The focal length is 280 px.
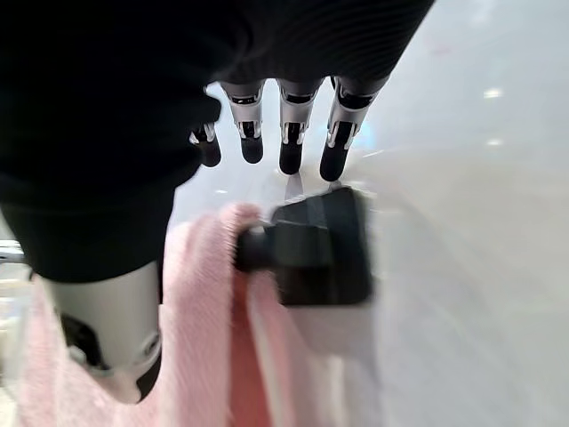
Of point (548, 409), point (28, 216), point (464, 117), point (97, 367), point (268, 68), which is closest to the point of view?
point (28, 216)

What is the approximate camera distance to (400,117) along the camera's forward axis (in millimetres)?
229

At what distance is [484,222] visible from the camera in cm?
18.2

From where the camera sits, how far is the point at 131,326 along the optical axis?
0.071m

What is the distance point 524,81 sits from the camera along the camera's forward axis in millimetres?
182

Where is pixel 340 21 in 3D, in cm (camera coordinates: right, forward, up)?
(1.8, 7.4, 5.4)

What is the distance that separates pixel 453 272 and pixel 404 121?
0.123 m

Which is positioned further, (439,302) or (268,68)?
(439,302)

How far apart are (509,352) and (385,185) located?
5.22 inches

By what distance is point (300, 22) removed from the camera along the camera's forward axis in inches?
2.84

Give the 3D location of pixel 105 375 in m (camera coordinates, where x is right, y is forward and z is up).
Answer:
(-0.043, 0.073, -0.039)

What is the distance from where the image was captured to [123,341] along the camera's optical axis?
7.1 centimetres

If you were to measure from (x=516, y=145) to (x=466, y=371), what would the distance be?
0.146 meters

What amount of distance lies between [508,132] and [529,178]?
0.033 metres

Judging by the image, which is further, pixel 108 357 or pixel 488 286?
pixel 488 286

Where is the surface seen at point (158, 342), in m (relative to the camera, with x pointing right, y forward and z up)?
(-0.032, 0.082, -0.034)

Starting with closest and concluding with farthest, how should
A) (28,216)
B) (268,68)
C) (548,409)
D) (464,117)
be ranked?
(28,216), (268,68), (548,409), (464,117)

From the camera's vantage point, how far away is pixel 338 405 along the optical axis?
190 millimetres

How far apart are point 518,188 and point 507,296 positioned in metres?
0.067

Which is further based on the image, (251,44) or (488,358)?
(488,358)

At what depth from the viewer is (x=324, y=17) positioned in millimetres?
72

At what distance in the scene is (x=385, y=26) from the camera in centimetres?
7.7
